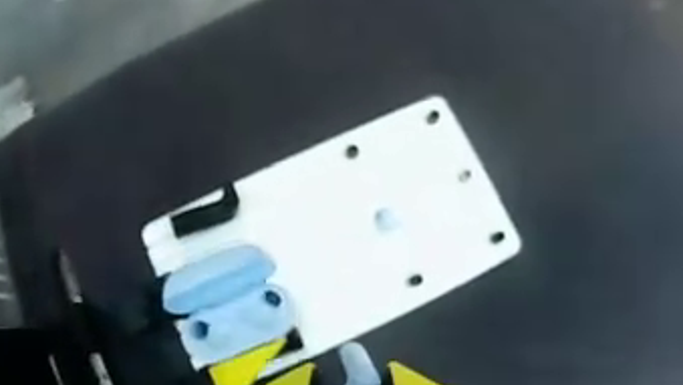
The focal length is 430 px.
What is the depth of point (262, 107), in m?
0.38
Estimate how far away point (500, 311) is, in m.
0.35
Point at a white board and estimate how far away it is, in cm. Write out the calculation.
Position in the image: (383, 218)
Edges: (293, 155), (371, 330)
Span in the image = √((371 − 293)² + (330 − 155)²) = 192 px
Physical span ≈ 16.1 cm
Depth = focal length × physical span / span in the image = 430 × 16.1 / 192 = 36.1 cm
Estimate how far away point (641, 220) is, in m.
0.37
